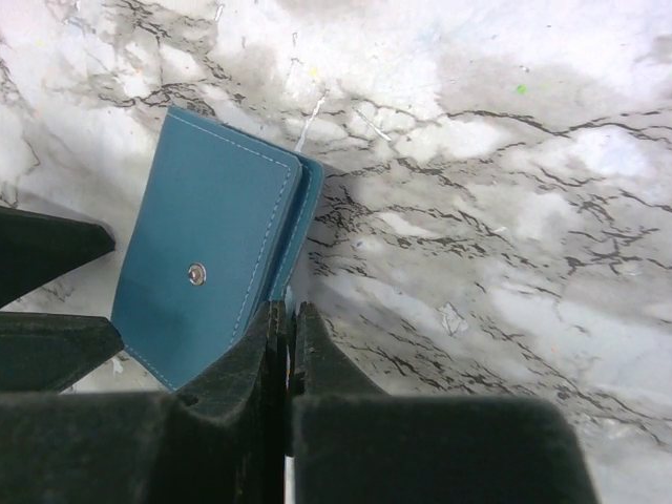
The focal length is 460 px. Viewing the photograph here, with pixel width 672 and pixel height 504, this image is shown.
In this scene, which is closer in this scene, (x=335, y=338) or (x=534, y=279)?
(x=534, y=279)

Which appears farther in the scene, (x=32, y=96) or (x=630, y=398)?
(x=32, y=96)

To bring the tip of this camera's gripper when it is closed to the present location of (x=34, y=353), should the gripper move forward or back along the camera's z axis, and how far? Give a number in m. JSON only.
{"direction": "back", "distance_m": 0.018}

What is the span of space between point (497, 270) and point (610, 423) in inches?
2.40

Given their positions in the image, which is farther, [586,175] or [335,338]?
[335,338]

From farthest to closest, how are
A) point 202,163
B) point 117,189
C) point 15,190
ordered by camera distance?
point 15,190 → point 117,189 → point 202,163

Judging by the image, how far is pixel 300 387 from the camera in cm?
8.0

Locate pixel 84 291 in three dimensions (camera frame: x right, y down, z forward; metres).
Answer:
(-0.125, 0.020, 0.218)

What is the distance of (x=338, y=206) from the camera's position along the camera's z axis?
17.2 centimetres

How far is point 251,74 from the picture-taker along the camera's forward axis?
17.6cm

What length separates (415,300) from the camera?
167 mm

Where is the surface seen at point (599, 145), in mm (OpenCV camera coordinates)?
(80, -33, 143)

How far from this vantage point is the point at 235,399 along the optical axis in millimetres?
72

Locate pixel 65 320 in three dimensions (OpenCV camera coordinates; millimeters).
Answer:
(-83, 21, 134)

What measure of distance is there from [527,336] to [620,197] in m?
0.052

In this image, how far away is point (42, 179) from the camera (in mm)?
218

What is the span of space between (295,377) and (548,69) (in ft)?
0.407

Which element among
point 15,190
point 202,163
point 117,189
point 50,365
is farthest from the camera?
point 15,190

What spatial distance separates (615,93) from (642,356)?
8.1 centimetres

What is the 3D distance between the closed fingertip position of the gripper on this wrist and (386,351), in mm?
44

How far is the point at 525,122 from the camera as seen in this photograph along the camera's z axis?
0.489ft

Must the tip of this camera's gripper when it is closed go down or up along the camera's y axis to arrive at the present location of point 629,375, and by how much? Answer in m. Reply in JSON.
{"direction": "down", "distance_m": 0.019}

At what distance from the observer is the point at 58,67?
0.206 meters

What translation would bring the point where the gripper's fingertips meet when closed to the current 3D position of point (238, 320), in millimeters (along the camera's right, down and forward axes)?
(-20, 4, 9)

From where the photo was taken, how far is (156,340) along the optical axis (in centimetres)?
17.7

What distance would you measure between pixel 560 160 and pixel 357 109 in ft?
0.227

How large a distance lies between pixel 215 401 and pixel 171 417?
0.125 feet
